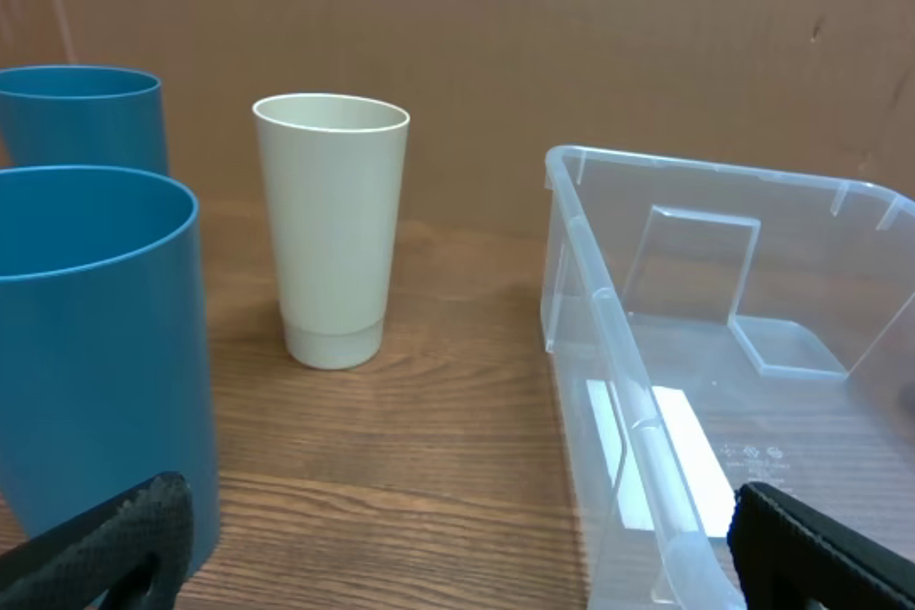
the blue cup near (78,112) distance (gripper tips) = 12 inches
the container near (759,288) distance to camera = 18 inches
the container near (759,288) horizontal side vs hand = right
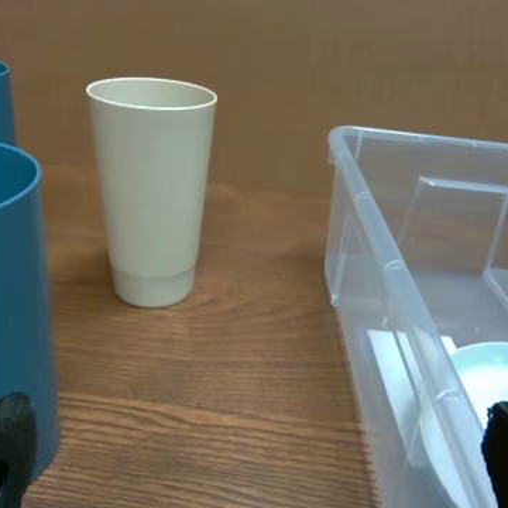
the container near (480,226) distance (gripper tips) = 16 inches
